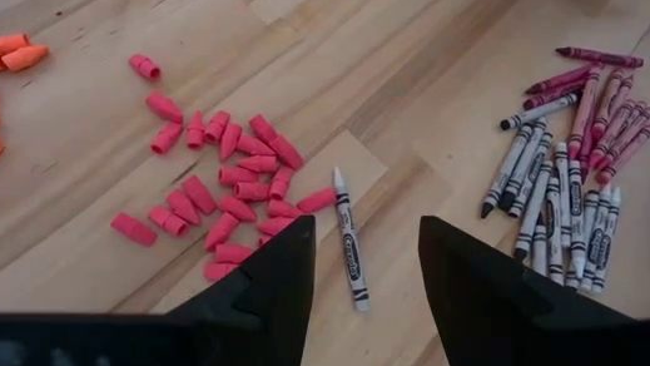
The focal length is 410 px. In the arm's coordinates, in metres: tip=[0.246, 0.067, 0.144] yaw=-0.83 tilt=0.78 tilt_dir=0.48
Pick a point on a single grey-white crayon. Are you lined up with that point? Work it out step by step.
Single grey-white crayon: pixel (350, 237)
Going straight down, the gripper lands at: (288, 292)
Gap right in the image ~ 0.037 m
Gap up in the image ~ 0.034 m
Image right, in the arm's axes = (cos(yaw), sin(yaw)) = (cos(-0.83), sin(-0.83)) = (0.675, -0.738)
Image up, in the arm's axes = (-sin(yaw), cos(yaw)) = (0.738, 0.675)
Move = gap right * image right + gap up * image up = 0.037 * (0.675, -0.738) + 0.034 * (0.738, 0.675) = (0.050, -0.004) m
Target = tip + move = (0.246, 0.067) + (0.050, -0.004) = (0.296, 0.063) m
Distance to move = sqrt(0.050**2 + (-0.004)**2) = 0.050 m
Lined up (within 0.02 m)? 0.050 >= 0.02, so no
